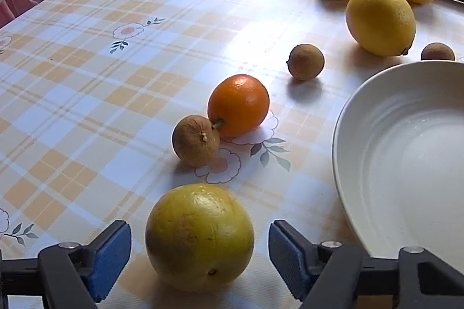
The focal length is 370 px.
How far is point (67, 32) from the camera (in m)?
0.374
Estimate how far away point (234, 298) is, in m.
0.157
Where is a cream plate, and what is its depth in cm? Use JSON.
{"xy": [360, 126], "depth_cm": 20.0}
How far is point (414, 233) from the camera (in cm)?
16.2
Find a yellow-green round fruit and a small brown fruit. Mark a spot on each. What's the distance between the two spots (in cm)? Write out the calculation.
Yellow-green round fruit: pixel (200, 237), depth ≈ 12.0 cm
Small brown fruit: pixel (196, 140), depth ≈ 20.4 cm
Offset across the image ≈ 3.1 cm
Depth offset = 20.4 − 12.0 = 8.4 cm
Straight-line distance = √(offset across the image² + depth offset²) = √(3.1² + 8.4²) = 9.0 cm
